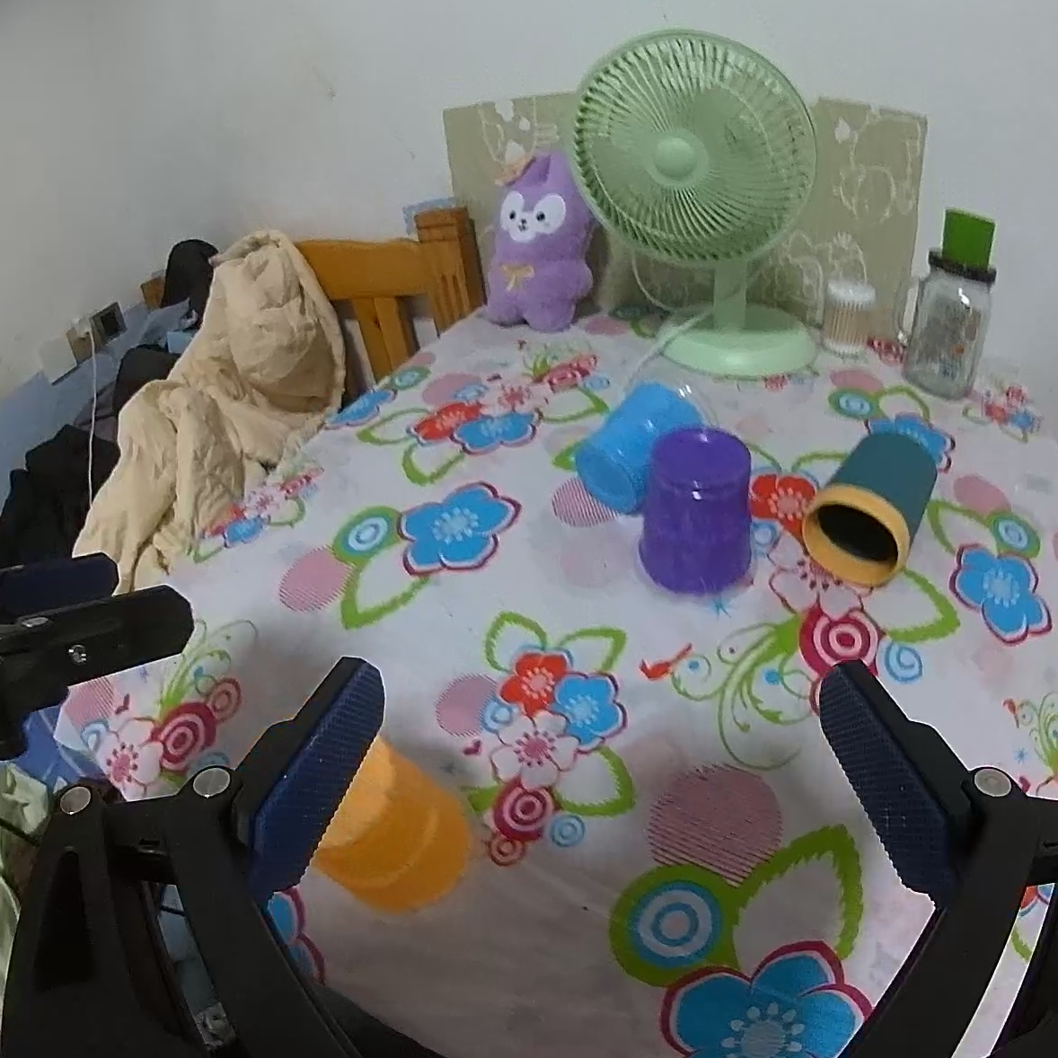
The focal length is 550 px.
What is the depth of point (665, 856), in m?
0.202
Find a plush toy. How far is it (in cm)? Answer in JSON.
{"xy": [537, 282], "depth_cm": 59.5}
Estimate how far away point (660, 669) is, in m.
0.277
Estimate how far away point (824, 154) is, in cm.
48.6
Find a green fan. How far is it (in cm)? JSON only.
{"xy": [692, 148], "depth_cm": 35.6}
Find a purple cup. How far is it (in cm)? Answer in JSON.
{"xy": [696, 500], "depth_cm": 27.2}
